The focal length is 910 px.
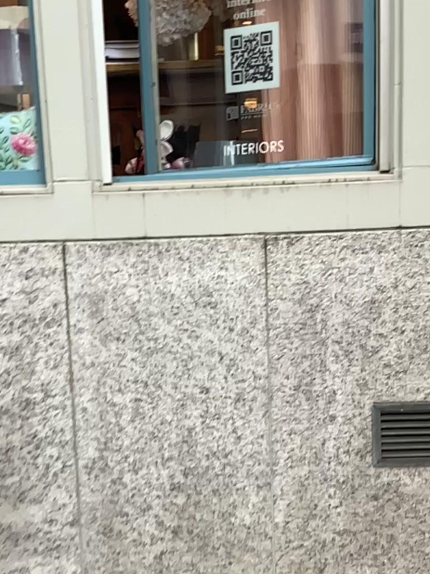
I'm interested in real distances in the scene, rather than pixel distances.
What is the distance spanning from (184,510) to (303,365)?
0.60m

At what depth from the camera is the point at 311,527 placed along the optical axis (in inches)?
112

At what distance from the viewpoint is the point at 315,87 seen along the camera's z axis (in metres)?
3.24

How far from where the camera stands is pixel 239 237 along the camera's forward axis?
9.24ft

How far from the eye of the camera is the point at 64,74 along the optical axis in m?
2.86

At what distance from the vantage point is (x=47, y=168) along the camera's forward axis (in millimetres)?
2955

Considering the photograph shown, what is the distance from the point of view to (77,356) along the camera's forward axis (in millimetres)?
2850

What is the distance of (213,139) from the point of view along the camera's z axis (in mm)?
3546

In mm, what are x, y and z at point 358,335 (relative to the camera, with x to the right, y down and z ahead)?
(443, 150, 2804)

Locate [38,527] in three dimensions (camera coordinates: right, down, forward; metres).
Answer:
(-0.57, 0.78, 2.88)

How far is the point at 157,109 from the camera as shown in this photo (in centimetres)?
340

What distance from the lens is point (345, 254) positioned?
9.17 ft

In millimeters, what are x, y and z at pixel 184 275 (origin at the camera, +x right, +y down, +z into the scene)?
(-97, -34, 2827)
